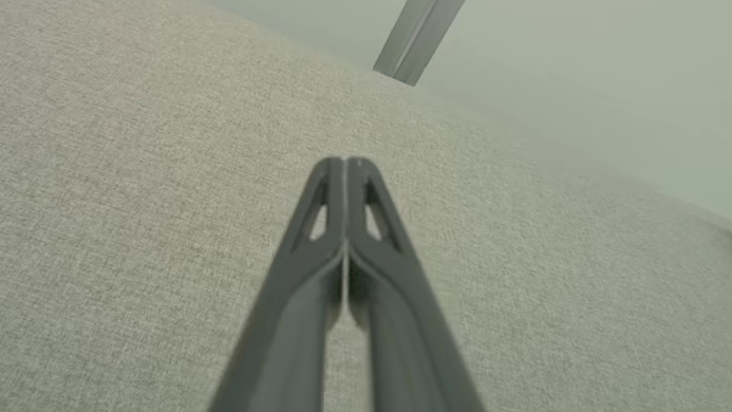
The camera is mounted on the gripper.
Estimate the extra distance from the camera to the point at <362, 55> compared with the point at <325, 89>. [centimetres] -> 39.8 centimeters
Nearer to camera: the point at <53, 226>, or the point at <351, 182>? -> the point at <351, 182>
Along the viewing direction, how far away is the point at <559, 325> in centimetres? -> 32.2 centimeters
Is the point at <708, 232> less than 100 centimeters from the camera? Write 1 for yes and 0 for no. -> 1
